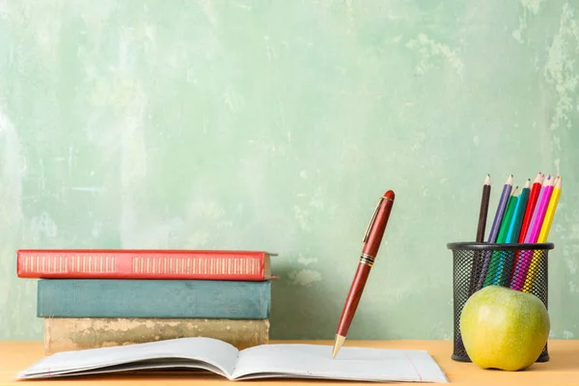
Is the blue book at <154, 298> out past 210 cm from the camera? no
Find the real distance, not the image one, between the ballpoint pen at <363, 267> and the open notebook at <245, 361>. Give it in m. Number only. 0.123
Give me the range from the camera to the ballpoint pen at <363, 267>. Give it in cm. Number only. 86.5
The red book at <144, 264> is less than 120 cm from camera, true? yes
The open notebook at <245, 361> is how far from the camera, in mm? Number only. 822
